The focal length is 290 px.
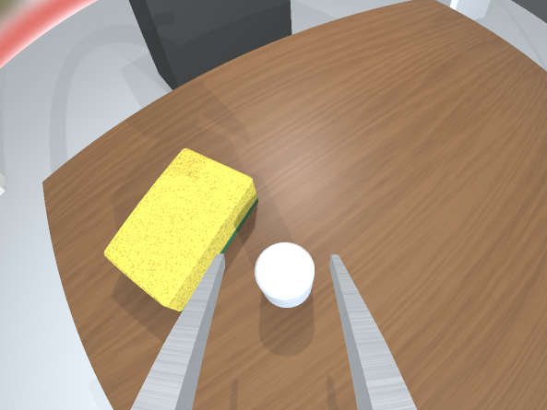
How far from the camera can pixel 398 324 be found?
185mm

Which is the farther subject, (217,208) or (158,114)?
(158,114)

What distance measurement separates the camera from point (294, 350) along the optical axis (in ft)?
0.607

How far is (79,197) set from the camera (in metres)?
0.267

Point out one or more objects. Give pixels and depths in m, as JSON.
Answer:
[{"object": "sponge", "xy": [182, 227], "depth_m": 0.200}, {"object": "cylinder", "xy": [285, 274], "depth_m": 0.172}]

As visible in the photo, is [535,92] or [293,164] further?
[535,92]

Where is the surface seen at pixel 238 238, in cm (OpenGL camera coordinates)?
(-2.9, -2.7, -23.0)

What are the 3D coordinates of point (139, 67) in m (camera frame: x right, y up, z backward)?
(-0.830, 0.848, -1.494)

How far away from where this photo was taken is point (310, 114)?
28.9 centimetres

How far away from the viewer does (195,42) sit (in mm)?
1010

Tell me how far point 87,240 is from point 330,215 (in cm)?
23.4

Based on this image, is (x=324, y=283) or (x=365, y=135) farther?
(x=365, y=135)

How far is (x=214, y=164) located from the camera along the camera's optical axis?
0.734ft

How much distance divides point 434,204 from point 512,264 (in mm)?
98

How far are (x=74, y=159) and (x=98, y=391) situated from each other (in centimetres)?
85.3

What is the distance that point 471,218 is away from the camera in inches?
8.58

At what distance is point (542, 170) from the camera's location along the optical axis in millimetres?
234

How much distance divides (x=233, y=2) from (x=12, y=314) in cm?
164.3
